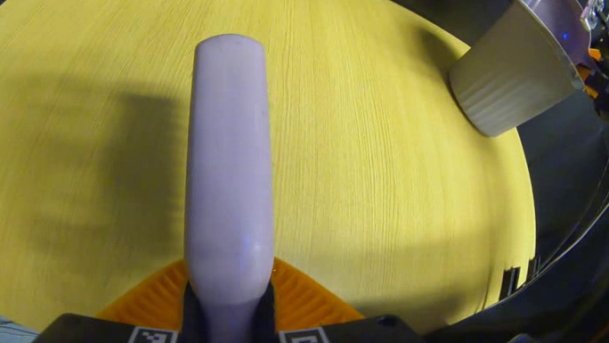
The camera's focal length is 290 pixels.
The nearer to the camera, of the spot at (x=27, y=224) and the broom at (x=229, y=160), is the broom at (x=229, y=160).
Checking the spot at (x=234, y=95) against the spot at (x=15, y=126), the one with less depth is the spot at (x=234, y=95).
Seen from the camera, the spot at (x=247, y=88) lies at a depth of 122 millimetres.
The estimated depth of the spot at (x=302, y=164) from the camera is 277 millimetres.
The Euclidean distance from the spot at (x=302, y=164) to the broom at (x=229, y=160) measures 167 millimetres.
The camera sees the spot at (x=219, y=315) at a depth of 101 millimetres.
The actual distance between the spot at (x=219, y=315) and the spot at (x=235, y=48) is close to 139 millimetres.
